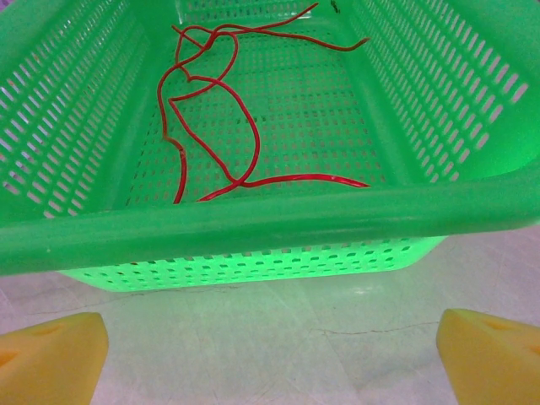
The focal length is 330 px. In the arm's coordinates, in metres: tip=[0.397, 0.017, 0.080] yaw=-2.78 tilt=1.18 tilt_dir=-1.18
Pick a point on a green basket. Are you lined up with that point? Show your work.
Green basket: pixel (424, 114)
Where the gripper would land if it went straight down: (282, 388)
Gap right in the picture: about 0.091 m
Gap up in the picture: about 0.133 m
Picture right, in the arm's axes = (cos(yaw), sin(yaw)) = (cos(-2.78), sin(-2.78)) = (-0.935, -0.354)
Picture up, in the arm's axes = (-sin(yaw), cos(yaw)) = (0.354, -0.935)
Move = gap right * picture right + gap up * picture up = 0.091 * (-0.935, -0.354) + 0.133 * (0.354, -0.935) = (-0.038, -0.157) m
Goal = tip + move = (0.397, 0.017) + (-0.038, -0.157) = (0.359, -0.140) m
Length of the move = sqrt((-0.038)^2 + (-0.157)^2) = 0.162 m
Lined up (within 0.02 m)? 0.162 >= 0.02, so no
